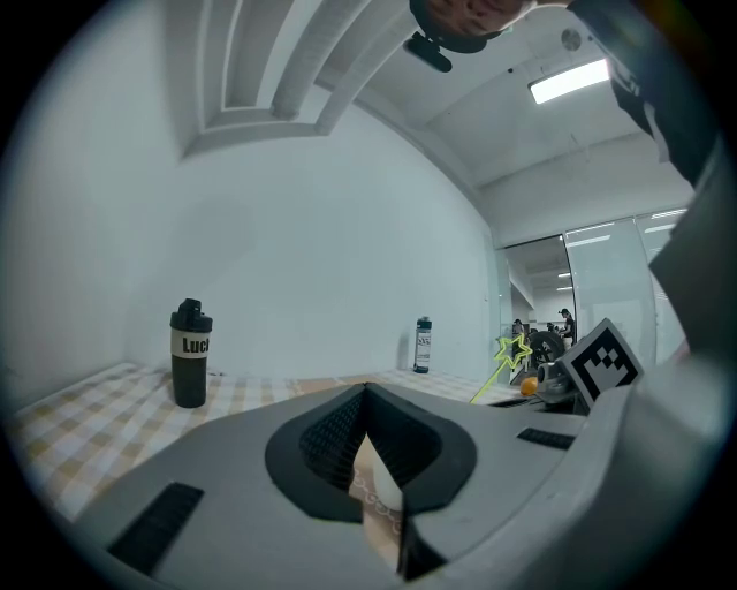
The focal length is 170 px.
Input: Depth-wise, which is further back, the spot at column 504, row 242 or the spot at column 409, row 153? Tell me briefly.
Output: The spot at column 504, row 242 is further away.
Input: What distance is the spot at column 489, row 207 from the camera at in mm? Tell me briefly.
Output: 2378 mm from the camera.
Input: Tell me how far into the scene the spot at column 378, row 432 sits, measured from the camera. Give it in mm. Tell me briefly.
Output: I'd say 84 mm.
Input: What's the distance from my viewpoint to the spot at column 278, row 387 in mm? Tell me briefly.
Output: Close to 430 mm.
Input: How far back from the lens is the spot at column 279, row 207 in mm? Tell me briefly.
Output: About 554 mm from the camera.
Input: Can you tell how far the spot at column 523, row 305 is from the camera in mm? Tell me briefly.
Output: Roughly 3640 mm from the viewpoint.
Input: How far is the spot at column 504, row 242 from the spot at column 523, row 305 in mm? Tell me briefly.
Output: I'd say 2612 mm.
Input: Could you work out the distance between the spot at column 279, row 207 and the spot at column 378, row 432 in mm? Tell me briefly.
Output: 700 mm
